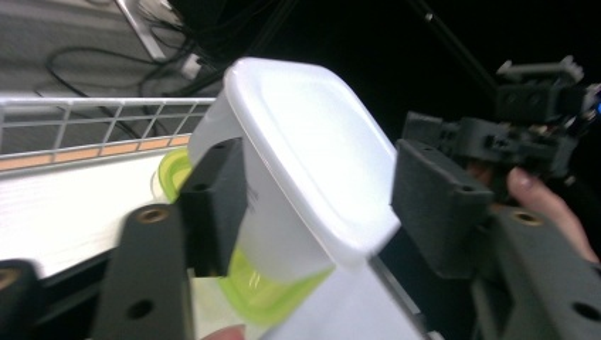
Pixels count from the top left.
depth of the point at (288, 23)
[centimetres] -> 145.4cm
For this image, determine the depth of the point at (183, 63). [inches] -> 66.2in
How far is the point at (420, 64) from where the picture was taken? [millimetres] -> 1179mm
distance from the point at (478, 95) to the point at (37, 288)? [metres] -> 1.275m
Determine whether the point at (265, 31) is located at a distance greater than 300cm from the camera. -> no
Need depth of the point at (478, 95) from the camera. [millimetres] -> 1094mm
